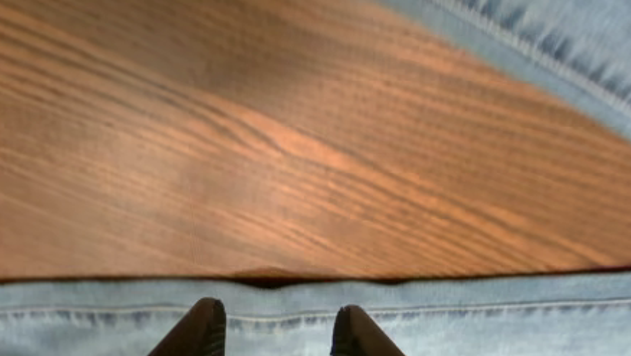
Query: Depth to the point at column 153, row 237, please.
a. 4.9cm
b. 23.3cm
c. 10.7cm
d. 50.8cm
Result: b
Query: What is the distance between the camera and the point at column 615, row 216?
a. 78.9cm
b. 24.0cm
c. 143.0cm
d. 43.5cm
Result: b
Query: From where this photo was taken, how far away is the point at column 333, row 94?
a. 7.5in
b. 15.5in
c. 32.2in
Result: a
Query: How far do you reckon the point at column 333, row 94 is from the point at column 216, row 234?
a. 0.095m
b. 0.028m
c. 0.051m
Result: a
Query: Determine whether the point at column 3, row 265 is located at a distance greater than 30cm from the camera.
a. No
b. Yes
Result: a
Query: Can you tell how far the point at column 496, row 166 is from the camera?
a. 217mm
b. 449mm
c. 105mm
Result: a
